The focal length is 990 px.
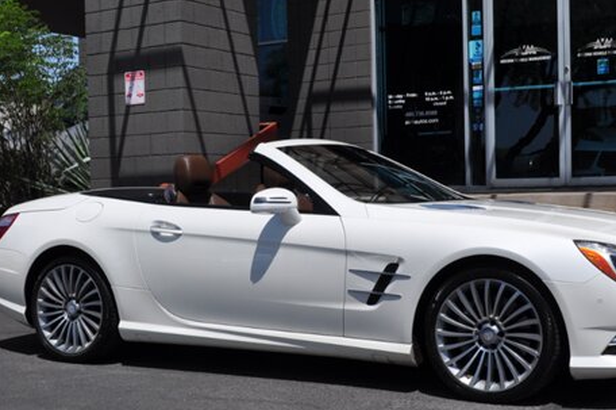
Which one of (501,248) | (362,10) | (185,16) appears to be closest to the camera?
(501,248)

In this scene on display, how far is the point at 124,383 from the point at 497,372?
232cm

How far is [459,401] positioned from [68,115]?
9.47 metres

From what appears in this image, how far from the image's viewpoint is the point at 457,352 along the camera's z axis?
17.4 ft

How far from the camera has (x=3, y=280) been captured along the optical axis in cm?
707

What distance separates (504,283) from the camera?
517 cm

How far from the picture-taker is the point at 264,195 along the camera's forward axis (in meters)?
5.76

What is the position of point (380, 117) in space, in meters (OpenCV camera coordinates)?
(1.00, -1.21, 13.64)

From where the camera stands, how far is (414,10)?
44.0ft

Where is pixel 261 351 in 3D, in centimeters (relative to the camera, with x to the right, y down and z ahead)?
(-29, 92, 625)

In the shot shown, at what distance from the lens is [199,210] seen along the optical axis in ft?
20.8

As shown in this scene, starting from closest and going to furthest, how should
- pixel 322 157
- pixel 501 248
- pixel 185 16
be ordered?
pixel 501 248
pixel 322 157
pixel 185 16

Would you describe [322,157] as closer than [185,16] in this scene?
Yes

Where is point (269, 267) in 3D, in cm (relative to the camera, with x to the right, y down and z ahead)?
(-23, 37, 590)

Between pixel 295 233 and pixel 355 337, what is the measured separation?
0.72 metres

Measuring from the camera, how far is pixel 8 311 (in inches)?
280

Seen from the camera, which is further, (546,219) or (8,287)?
(8,287)

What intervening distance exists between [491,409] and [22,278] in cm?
349

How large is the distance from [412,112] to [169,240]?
761 centimetres

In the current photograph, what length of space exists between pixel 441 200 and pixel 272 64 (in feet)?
31.8

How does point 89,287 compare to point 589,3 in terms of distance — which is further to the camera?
point 589,3

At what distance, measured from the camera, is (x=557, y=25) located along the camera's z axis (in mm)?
12258

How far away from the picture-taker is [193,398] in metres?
5.63
